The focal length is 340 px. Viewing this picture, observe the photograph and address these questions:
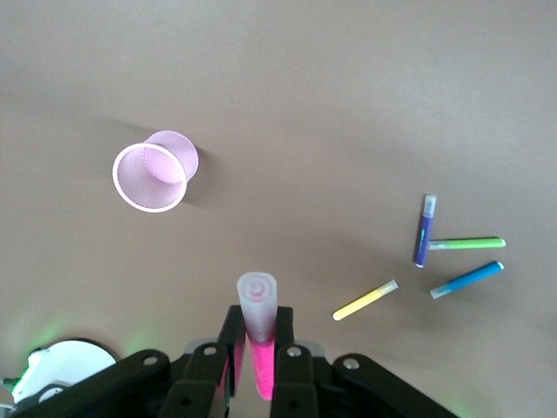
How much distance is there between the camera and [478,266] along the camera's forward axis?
0.602m

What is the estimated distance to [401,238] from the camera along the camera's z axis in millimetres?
573

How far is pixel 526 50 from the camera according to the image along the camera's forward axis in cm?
45.5

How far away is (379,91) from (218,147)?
0.245m

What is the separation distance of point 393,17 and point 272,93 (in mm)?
184

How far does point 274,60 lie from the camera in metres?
0.453

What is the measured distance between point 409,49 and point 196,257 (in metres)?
0.453

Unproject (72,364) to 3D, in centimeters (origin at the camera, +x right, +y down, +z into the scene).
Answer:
(-38.7, 28.2, 62.1)

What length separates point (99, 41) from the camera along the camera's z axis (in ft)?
1.435

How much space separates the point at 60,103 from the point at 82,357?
0.462m

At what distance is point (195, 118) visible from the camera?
0.482 meters

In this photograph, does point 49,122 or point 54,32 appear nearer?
point 54,32

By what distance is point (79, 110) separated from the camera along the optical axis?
47.3cm

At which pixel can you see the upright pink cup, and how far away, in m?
(173, 149), 0.434 m

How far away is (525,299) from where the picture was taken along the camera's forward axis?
63.4cm

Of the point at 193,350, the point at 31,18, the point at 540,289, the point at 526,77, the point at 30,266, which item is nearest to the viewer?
the point at 193,350

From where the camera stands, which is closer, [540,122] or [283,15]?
[283,15]

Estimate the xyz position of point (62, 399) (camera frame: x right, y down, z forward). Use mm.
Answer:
(-61, 52, 93)
